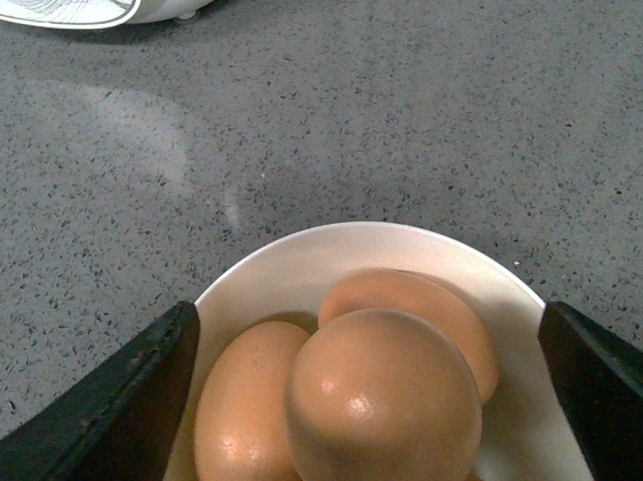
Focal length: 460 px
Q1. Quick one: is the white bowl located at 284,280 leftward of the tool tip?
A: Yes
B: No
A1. A

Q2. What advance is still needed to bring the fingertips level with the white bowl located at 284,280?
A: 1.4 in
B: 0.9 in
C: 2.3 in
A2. A

